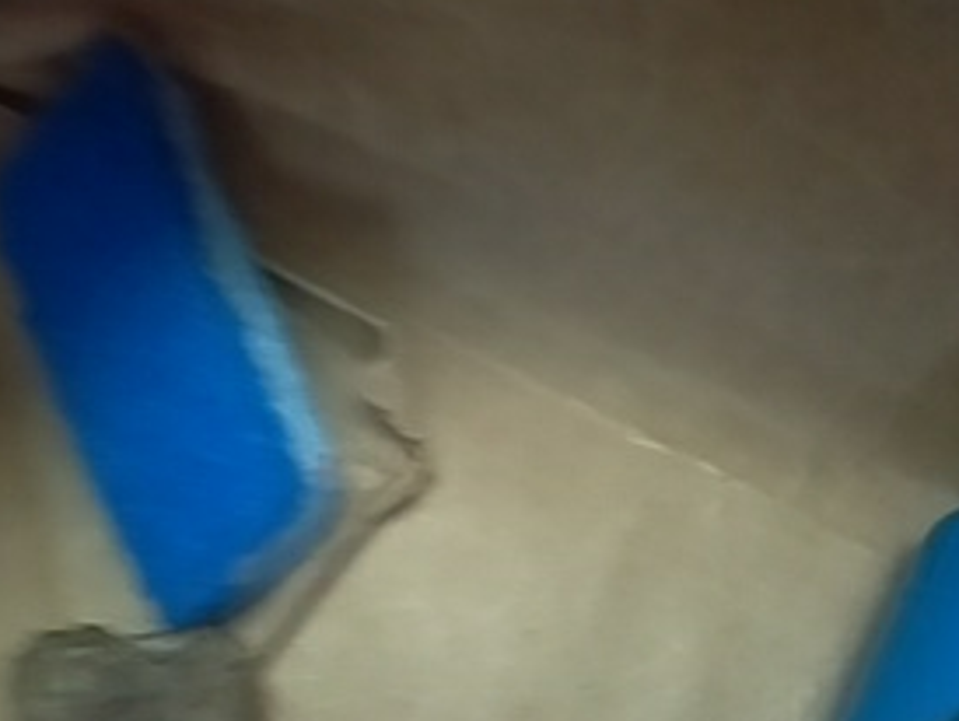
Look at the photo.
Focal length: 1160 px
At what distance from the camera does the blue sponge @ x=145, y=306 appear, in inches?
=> about 5.8 inches
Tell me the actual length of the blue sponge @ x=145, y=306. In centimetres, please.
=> about 7.1 centimetres
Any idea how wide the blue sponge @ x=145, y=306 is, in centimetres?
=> about 3.0 centimetres
